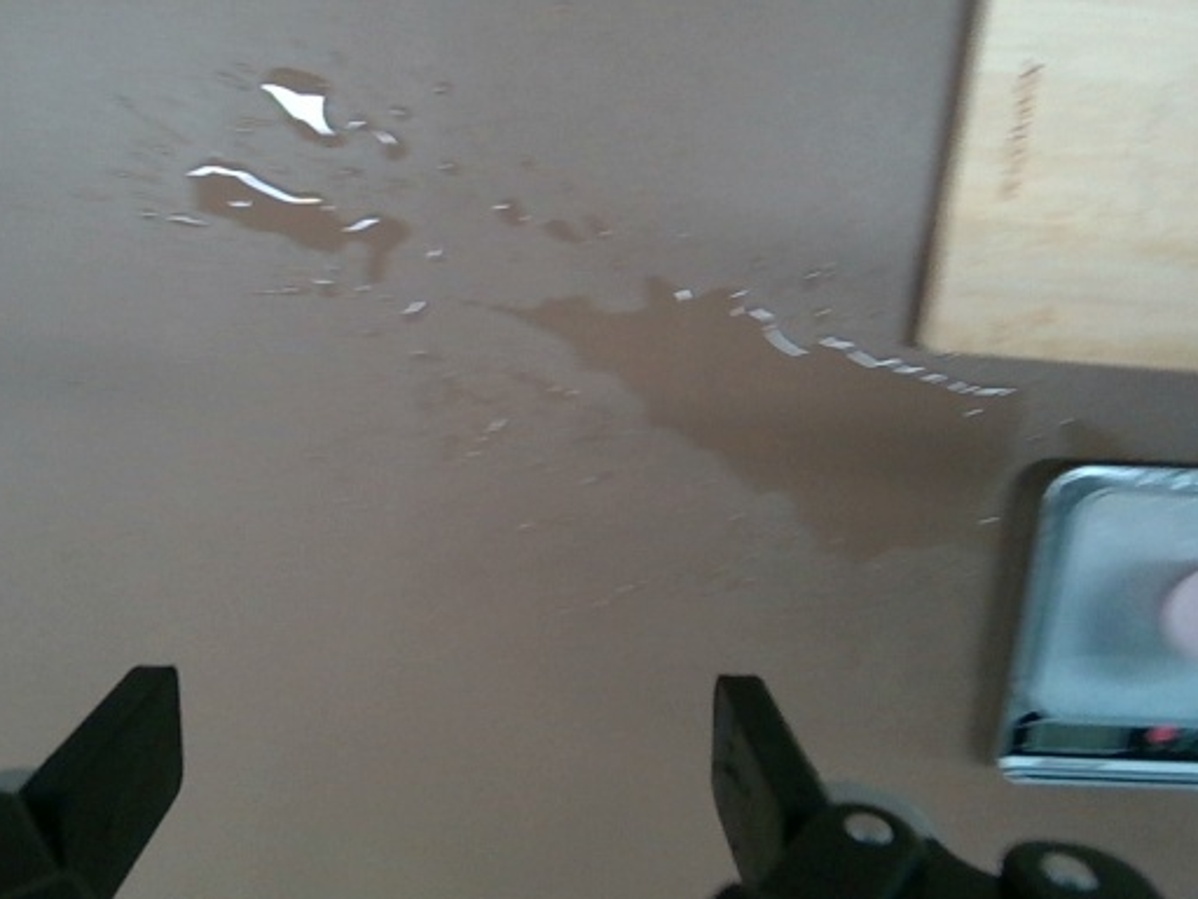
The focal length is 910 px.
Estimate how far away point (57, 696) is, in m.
0.561
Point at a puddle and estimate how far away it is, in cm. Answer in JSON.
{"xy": [876, 453], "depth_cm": 52.5}
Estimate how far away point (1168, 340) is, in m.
0.498
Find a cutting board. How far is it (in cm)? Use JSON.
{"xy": [1089, 244], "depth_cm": 48.6}
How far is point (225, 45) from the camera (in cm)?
47.4
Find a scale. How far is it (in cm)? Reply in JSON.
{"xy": [1110, 705], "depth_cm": 52.2}
